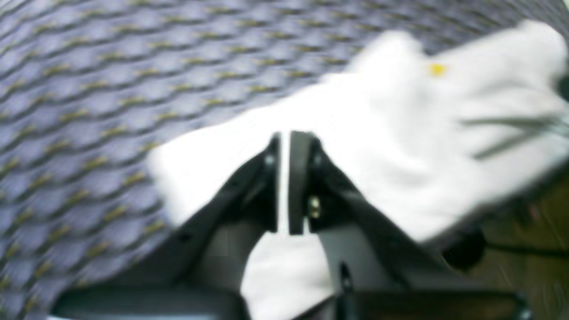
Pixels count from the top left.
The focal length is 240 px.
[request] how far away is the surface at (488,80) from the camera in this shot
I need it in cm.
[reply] 22.2 centimeters
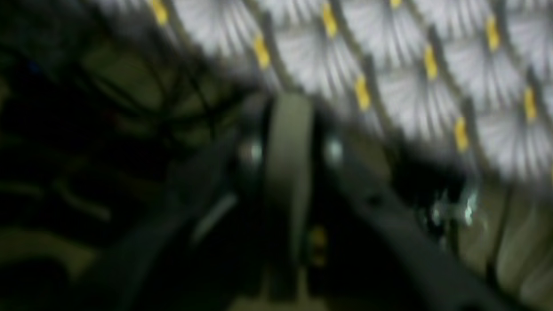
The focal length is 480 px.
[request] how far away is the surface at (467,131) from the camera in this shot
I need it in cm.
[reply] 17.5 centimeters
